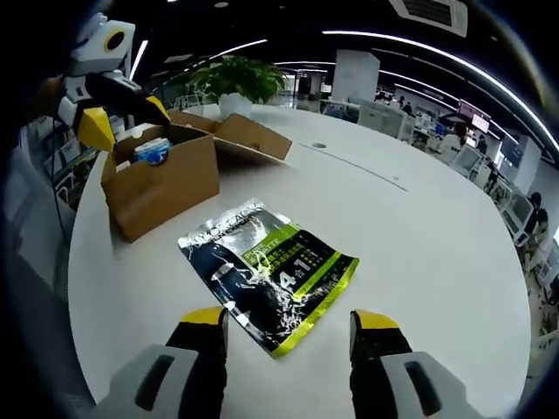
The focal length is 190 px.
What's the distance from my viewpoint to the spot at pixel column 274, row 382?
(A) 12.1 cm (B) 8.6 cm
B
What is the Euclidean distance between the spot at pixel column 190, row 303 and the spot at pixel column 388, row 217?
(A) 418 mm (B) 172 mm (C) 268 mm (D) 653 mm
C
